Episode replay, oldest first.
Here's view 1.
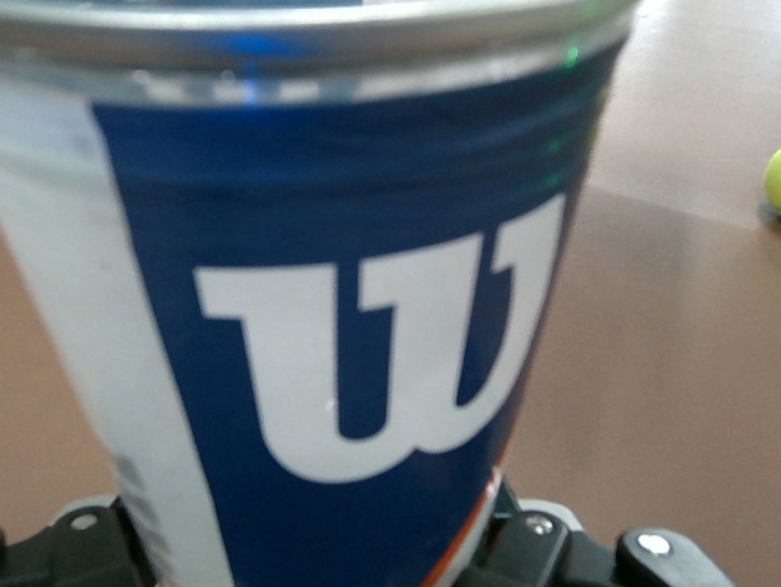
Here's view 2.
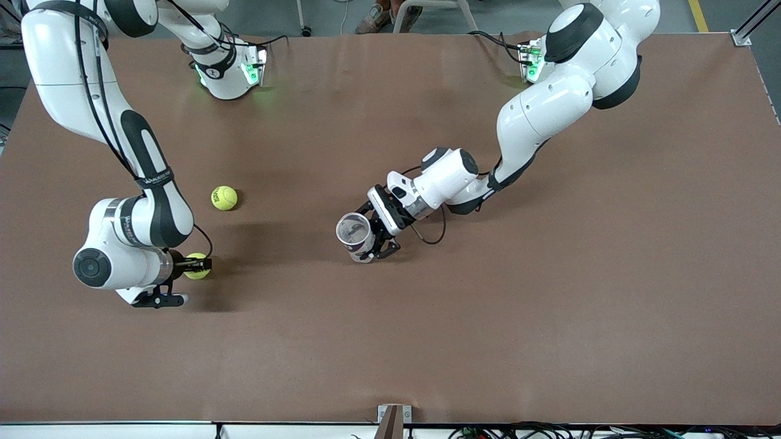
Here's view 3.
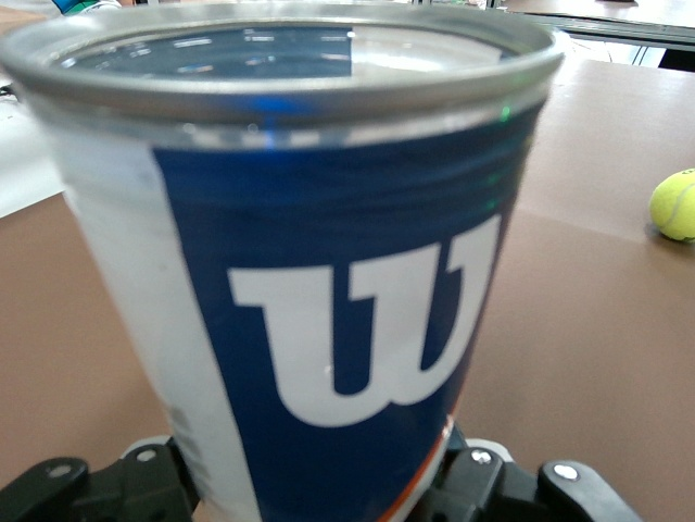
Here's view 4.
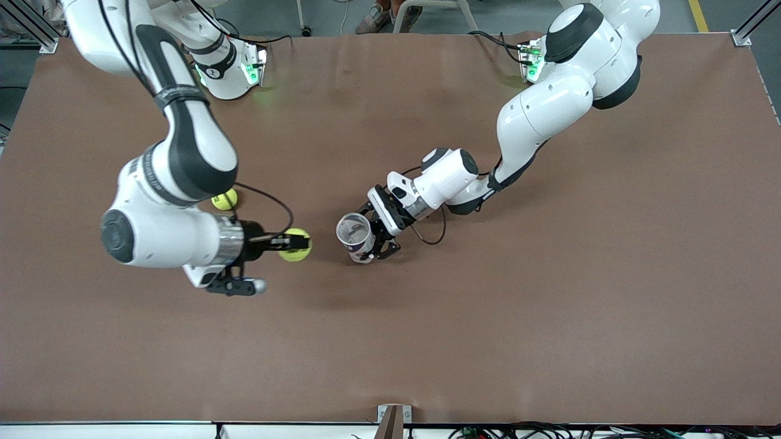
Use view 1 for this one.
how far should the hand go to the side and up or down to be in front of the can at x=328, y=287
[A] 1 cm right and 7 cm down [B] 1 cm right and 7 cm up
B
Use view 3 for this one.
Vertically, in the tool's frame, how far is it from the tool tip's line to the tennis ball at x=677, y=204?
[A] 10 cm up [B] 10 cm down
A
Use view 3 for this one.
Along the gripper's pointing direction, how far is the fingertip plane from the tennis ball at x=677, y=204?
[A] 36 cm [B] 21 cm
B
